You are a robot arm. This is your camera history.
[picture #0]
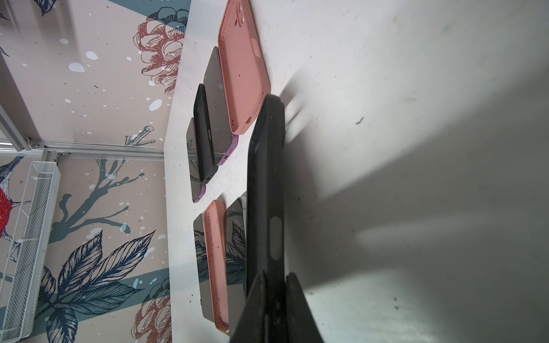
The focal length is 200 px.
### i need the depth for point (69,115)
Approximately 652mm.

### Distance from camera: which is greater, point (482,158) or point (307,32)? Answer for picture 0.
Point (307,32).

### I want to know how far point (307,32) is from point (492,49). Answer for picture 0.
Approximately 105mm.

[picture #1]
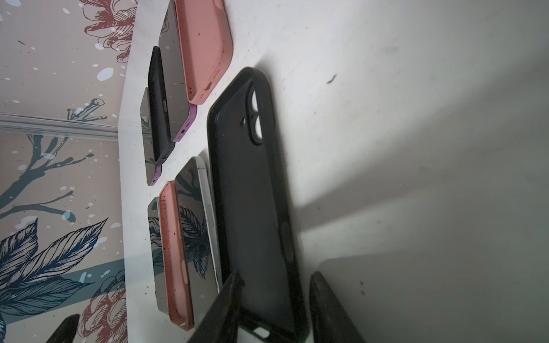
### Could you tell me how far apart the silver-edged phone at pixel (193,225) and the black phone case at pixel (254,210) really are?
Approximately 93mm.

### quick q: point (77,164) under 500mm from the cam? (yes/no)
No.

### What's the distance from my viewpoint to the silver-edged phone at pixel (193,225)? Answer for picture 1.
Approximately 189mm.

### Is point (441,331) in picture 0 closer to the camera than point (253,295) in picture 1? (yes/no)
Yes.

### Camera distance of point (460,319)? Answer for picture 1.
Approximately 59mm.

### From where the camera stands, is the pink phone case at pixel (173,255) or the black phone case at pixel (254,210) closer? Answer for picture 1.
The black phone case.

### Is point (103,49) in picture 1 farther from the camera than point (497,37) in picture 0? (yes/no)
Yes.

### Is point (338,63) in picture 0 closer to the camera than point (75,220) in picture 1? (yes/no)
Yes.

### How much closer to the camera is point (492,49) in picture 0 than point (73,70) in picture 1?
500mm.

